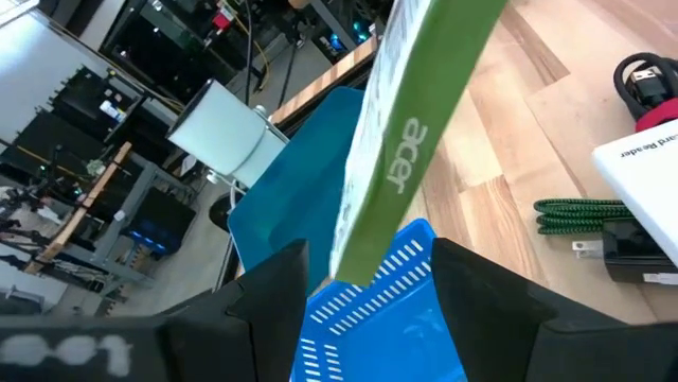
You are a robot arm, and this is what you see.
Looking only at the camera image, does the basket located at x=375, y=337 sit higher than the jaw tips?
No.
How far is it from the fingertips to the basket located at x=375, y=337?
I estimate 8.7 inches.
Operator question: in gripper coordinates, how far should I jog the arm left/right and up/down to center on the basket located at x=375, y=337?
Go 0.8 inches to the right and 6.5 inches down.
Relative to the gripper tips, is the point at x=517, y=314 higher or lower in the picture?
The point at x=517, y=314 is lower in the picture.
